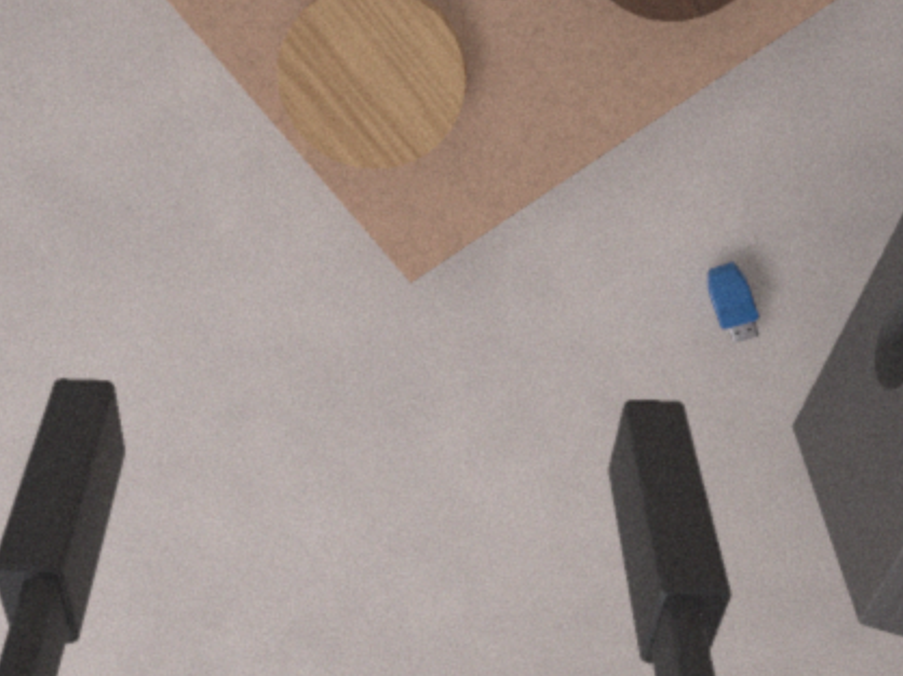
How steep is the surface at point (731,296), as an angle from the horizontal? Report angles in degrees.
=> 3 degrees
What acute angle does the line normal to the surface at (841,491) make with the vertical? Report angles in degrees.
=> 90 degrees
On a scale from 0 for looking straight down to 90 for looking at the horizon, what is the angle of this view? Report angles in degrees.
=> 30 degrees
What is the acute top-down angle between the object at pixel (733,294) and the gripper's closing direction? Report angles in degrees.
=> 64 degrees
